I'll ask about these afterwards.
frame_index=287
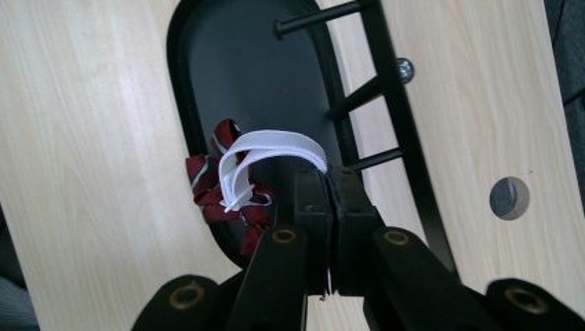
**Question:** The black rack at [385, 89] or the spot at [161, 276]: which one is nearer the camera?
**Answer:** The black rack at [385, 89].

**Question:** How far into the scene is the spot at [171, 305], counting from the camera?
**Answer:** 52 millimeters.

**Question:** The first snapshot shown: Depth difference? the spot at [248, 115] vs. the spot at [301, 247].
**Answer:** 242 millimeters.

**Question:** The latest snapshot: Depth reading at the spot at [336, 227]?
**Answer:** 79 millimeters.

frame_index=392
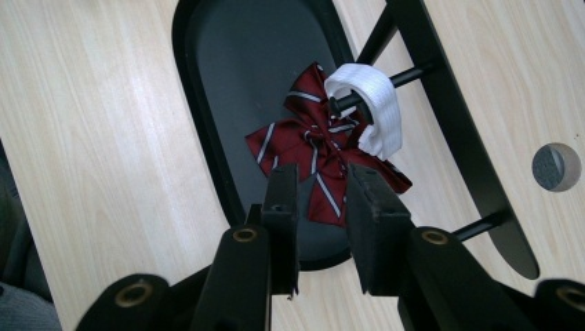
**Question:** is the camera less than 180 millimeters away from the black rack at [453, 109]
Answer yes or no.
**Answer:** Yes.

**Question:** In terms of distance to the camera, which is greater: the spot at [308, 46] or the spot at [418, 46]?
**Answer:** The spot at [308, 46].

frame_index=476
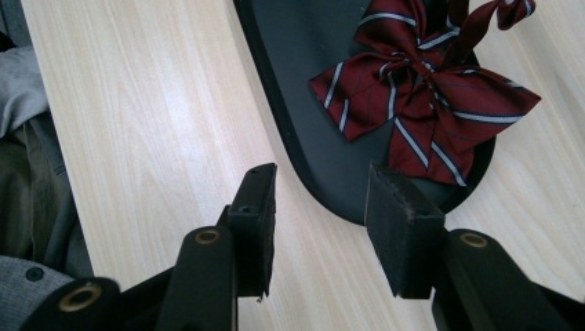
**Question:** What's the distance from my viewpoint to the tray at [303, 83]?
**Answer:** 259 millimeters.

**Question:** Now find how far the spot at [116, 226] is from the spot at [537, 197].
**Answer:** 351 millimeters.

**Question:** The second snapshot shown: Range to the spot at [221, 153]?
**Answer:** 297 millimeters.

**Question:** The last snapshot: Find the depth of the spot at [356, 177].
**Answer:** 247 millimeters.

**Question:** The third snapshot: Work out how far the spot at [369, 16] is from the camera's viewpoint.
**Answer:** 224 millimeters.

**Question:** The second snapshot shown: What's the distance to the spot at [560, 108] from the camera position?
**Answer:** 305 millimeters.

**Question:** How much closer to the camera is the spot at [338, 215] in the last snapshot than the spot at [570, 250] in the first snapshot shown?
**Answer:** 112 millimeters.

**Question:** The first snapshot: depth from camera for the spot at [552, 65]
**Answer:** 339 millimeters.

